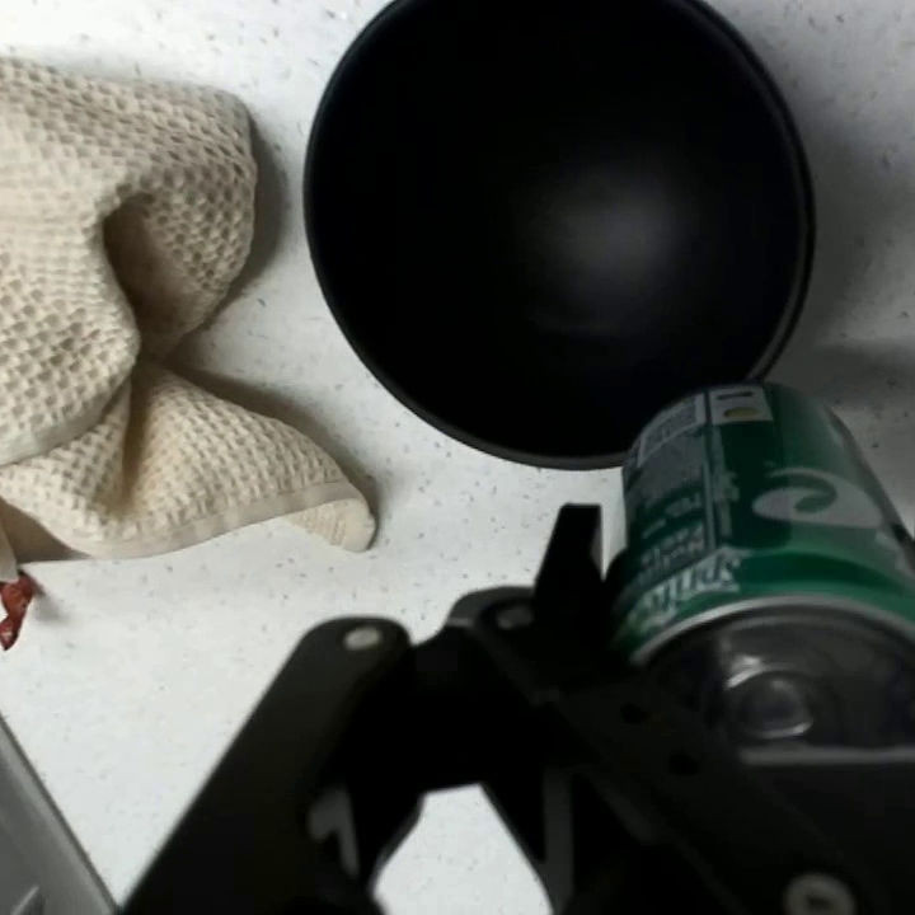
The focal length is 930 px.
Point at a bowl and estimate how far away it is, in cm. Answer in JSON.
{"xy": [554, 253], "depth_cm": 26.7}
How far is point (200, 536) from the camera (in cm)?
28.0
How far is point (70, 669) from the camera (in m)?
0.405
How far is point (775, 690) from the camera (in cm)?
12.9
